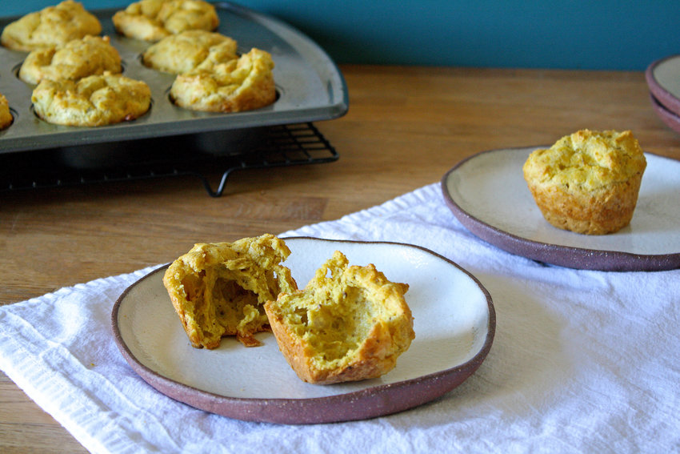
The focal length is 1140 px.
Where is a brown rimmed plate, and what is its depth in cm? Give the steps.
Location: (266, 366)
Edges: (131, 363), (493, 324)
Apparent span = sqrt((493 - 131)^2 + (363 - 324)^2) = 364 px
Physical span: about 17.7 cm
Distance from the camera = focal length * physical span / apparent span = 1140 * 17.7 / 364 = 55.4 cm
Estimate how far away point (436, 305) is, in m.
0.593
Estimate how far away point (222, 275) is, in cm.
58.5
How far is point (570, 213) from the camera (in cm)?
68.5
